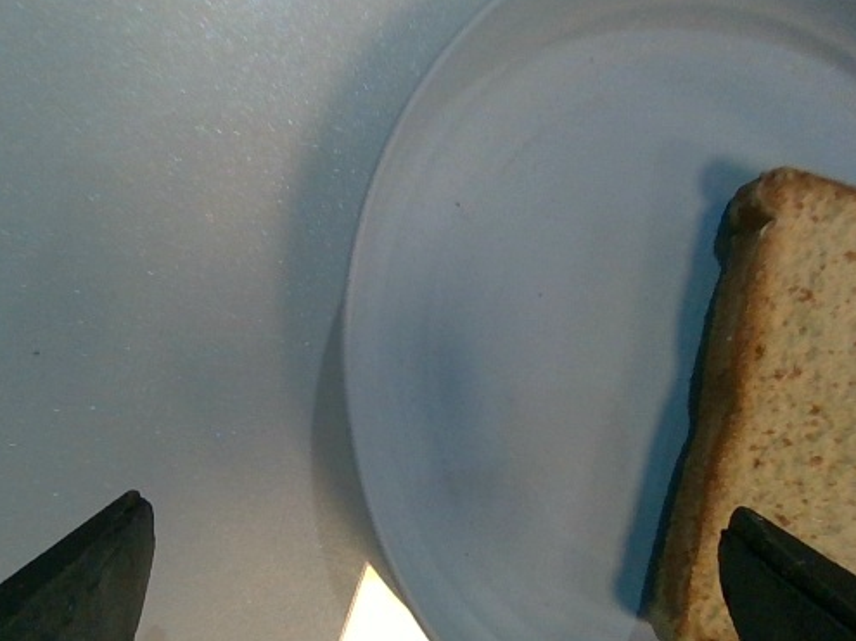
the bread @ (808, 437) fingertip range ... 102 millimetres
